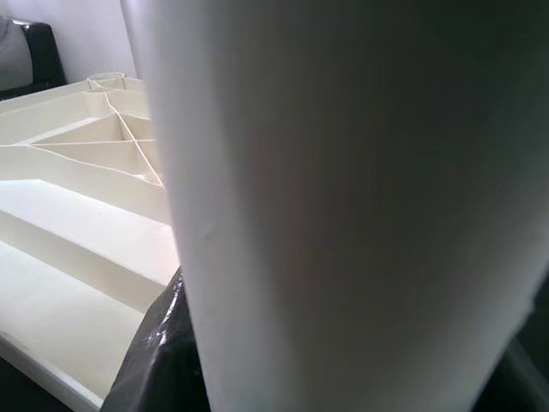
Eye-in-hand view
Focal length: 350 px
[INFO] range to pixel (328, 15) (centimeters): 4.4
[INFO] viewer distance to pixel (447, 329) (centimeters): 5.7
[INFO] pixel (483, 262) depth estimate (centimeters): 5.2
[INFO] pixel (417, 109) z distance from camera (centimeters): 4.6
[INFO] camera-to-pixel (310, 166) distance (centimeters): 5.0
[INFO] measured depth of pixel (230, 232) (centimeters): 5.6
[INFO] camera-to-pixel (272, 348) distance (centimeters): 6.2
